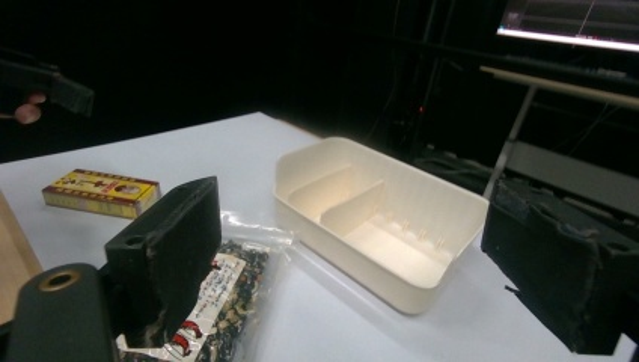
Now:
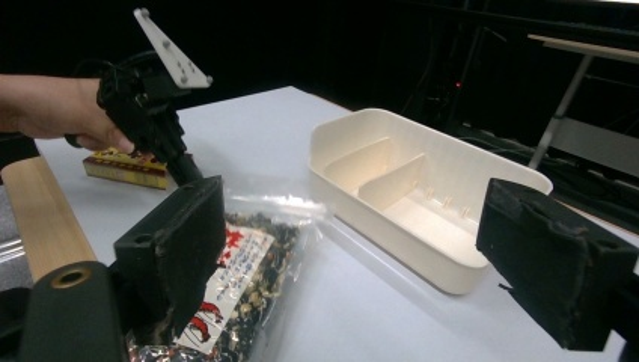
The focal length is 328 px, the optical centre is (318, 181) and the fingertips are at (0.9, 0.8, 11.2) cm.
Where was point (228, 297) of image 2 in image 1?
[206, 315]
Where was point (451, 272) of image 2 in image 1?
[406, 293]
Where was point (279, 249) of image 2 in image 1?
[251, 272]
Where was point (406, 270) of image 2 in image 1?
[365, 292]
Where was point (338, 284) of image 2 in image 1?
[304, 306]
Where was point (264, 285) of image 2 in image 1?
[239, 304]
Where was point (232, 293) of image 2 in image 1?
[210, 311]
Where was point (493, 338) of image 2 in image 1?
[445, 354]
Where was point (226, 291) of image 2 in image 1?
[204, 310]
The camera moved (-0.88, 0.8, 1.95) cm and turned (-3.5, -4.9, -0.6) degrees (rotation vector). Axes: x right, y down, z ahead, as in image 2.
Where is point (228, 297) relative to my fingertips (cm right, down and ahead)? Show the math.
In image 1: (206, 315)
Lens distortion: small
Corrected for the turn = (206, 315) rotated by (3.5, 4.9, 0.6) degrees = (237, 288)
Parallax in x = 237 − 228 = 9 px, too small to triangulate
Depth by eye ≈ 25.6 cm
Right of the camera = (x − centre x) × depth ÷ focal length = (228 − 318) × 25.6 ÷ 328 = -7.0 cm
Down from the camera = (y − centre y) × depth ÷ focal length = (297 − 181) × 25.6 ÷ 328 = 9.1 cm
From the fingertips = (right, down, depth) − fingertips = (-7.0, 9.1, 25.6) − (0.9, 0.8, 11.2) = (-7.9, 8.3, 14.4) cm
Would closing now pinch that exact spot? no
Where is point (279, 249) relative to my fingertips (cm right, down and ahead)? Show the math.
In image 1: (251, 272)
Lens distortion: small
Corrected for the turn = (251, 272) rotated by (3.5, 4.9, 0.6) degrees = (280, 249)
Parallax in x = 280 − 279 = 1 px, too small to triangulate
Depth by eye ≈ 31.1 cm
Right of the camera = (x − centre x) × depth ÷ focal length = (279 − 318) × 31.1 ÷ 328 = -3.7 cm
Down from the camera = (y − centre y) × depth ÷ focal length = (249 − 181) × 31.1 ÷ 328 = 6.4 cm
From the fingertips = (right, down, depth) − fingertips = (-3.7, 6.4, 31.1) − (0.9, 0.8, 11.2) = (-4.6, 5.6, 19.9) cm
Would closing now pinch that exact spot? no
